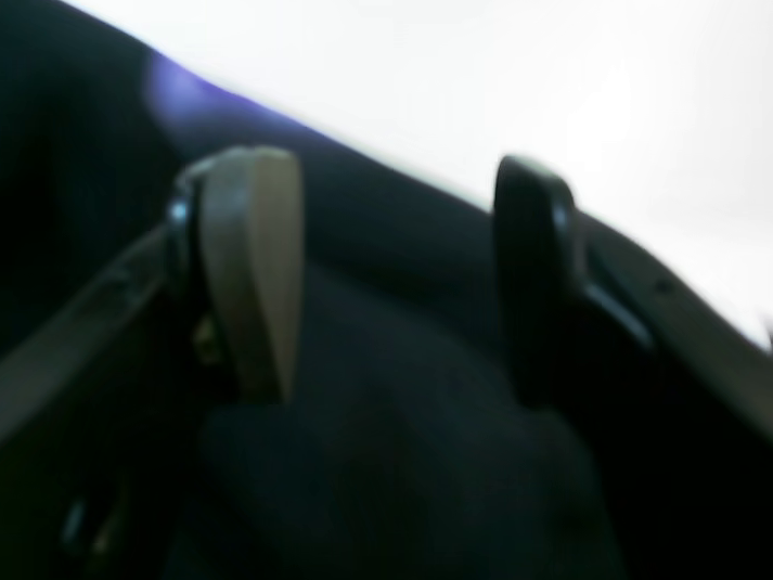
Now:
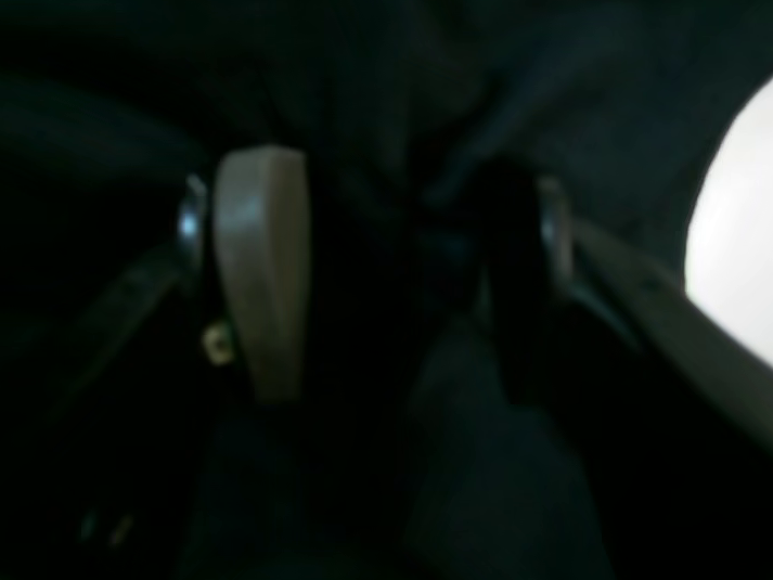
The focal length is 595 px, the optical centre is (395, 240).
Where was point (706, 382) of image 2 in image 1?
on the gripper
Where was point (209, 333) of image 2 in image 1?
on the gripper
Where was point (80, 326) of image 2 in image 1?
on the gripper
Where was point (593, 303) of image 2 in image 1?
on the gripper
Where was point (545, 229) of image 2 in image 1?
on the gripper
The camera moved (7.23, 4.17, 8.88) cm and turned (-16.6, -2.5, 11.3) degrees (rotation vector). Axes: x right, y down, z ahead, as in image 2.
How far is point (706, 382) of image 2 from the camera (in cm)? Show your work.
Match in image 1: it moves with the camera, so can't triangulate
Depth by eye ≈ 6.1 cm
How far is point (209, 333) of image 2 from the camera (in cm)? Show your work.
Match in image 1: it moves with the camera, so can't triangulate
Depth by eye ≈ 8.9 cm
